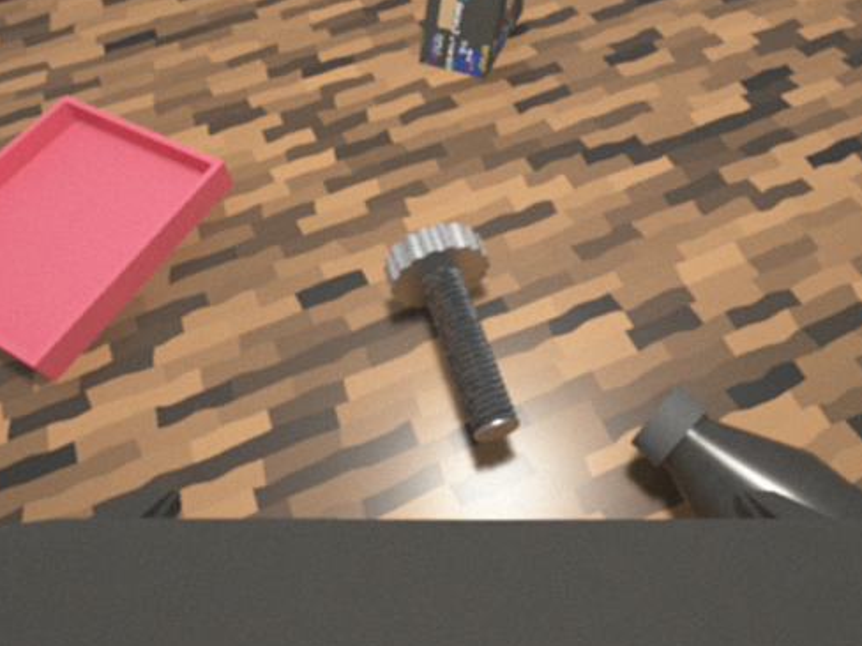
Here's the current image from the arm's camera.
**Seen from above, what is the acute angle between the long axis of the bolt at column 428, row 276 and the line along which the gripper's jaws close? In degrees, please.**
72

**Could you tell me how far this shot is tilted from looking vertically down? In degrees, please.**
28

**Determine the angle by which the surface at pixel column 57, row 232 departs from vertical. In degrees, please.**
90

